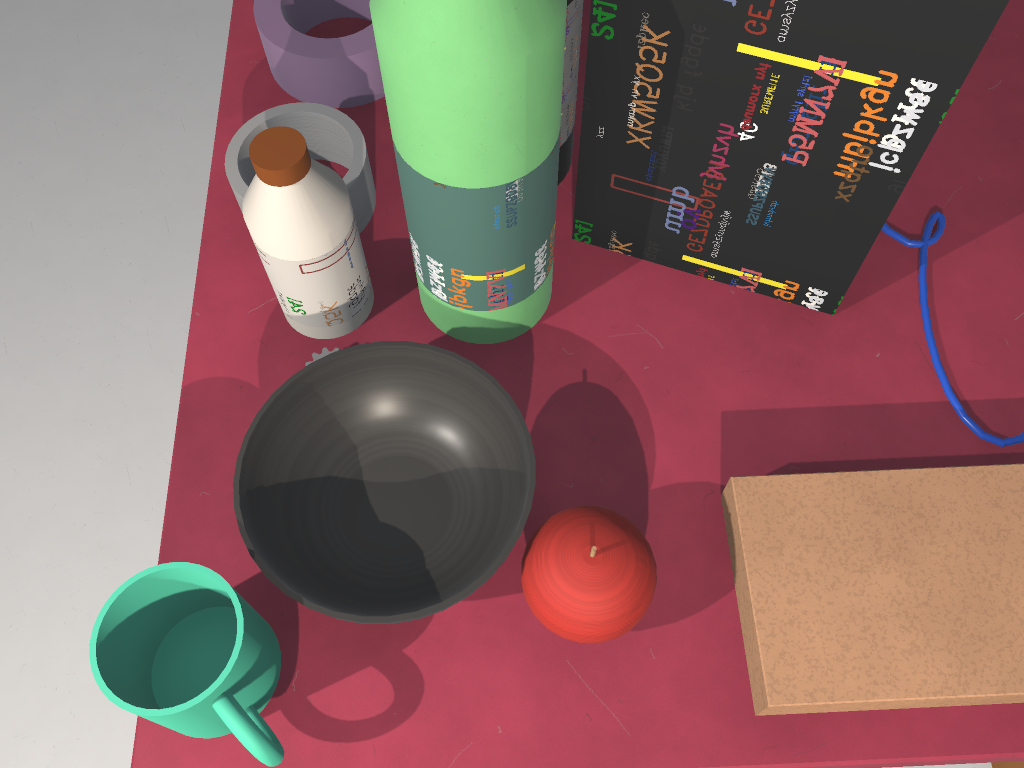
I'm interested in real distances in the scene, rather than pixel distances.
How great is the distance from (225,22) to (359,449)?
1639 mm

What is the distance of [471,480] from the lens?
0.555 meters

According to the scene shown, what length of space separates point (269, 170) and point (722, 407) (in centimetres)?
30.0

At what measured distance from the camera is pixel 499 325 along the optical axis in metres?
0.588

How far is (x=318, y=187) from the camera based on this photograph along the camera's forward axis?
51.1 cm

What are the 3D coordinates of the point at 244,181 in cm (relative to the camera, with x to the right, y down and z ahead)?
(-17.9, -13.5, 63.0)

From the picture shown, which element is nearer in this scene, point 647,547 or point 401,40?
point 401,40

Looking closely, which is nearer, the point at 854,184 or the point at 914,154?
the point at 914,154

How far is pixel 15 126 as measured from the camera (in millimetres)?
1798

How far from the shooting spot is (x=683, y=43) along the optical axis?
18.49 inches

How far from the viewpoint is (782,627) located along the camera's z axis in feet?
1.607

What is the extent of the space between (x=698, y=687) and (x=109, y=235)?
4.889 feet

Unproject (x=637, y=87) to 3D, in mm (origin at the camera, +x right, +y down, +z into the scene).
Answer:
(67, -159, 505)

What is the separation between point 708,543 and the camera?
0.544 m

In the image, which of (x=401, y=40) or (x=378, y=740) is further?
(x=378, y=740)

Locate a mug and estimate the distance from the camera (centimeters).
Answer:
(185, 652), 51.4 centimeters

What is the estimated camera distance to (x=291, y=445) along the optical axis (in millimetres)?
545

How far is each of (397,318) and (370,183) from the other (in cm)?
9.8
